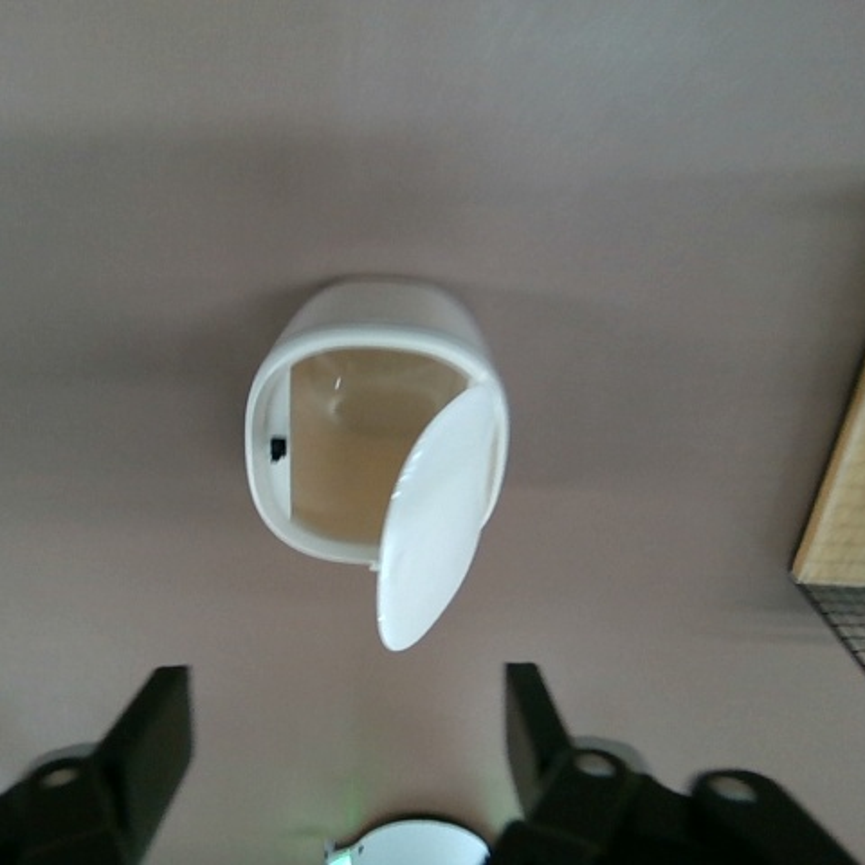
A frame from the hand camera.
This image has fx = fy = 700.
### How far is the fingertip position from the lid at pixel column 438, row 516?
About 173 millimetres

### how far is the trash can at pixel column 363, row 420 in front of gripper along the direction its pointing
About 341 millimetres

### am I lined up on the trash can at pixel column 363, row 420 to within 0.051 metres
Yes

